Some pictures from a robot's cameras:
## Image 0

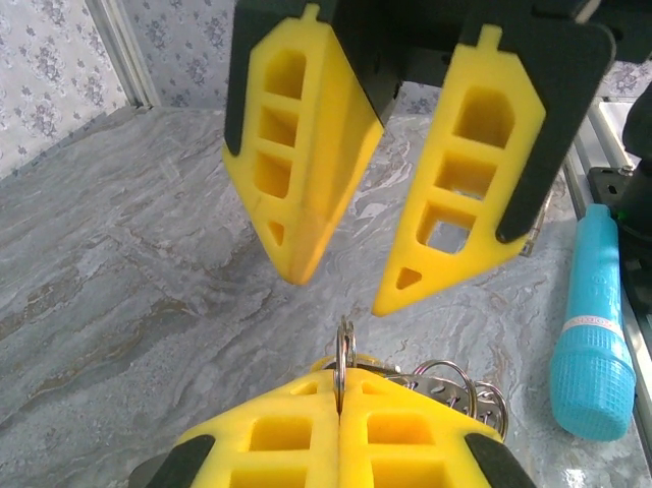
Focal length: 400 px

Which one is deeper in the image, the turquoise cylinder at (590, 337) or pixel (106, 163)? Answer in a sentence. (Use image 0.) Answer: I think pixel (106, 163).
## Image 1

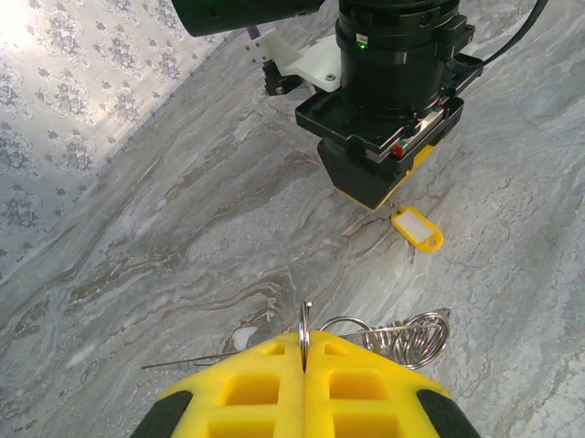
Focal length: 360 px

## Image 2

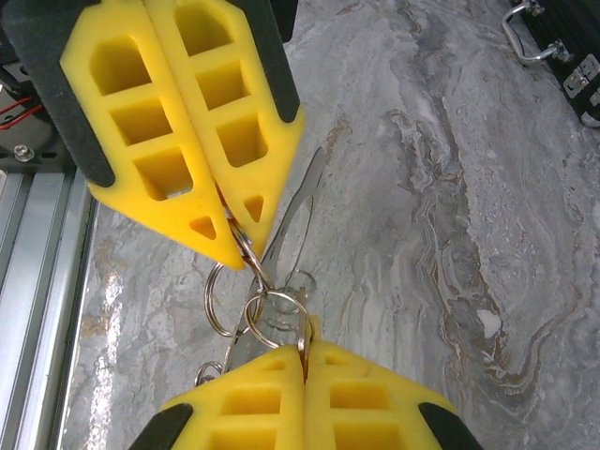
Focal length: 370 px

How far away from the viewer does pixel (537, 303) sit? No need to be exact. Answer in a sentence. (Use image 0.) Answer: The camera is 320 mm from pixel (537, 303).
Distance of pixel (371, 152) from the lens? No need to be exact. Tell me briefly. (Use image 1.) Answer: Around 189 mm.
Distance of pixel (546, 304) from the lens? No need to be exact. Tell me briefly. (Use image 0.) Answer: 319 mm, roughly.
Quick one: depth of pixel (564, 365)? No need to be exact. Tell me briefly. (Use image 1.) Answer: Approximately 193 mm.
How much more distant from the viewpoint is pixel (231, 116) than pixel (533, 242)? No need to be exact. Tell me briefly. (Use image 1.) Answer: Estimated 270 mm.
